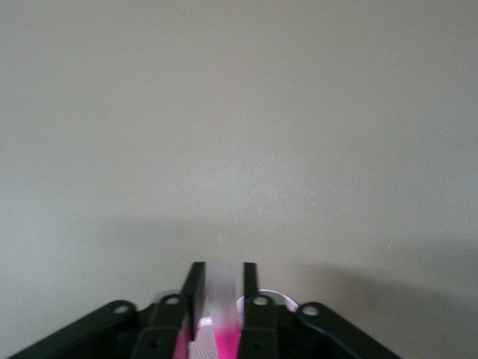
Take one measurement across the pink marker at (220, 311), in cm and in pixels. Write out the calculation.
Physical span ≈ 1.9 cm
Edge pixels: (210, 312), (237, 310)
Apparent span = √((237 − 210)² + (312 − 310)²) = 27 px
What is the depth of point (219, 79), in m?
0.32
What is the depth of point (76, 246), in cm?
37.5
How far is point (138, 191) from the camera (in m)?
0.34
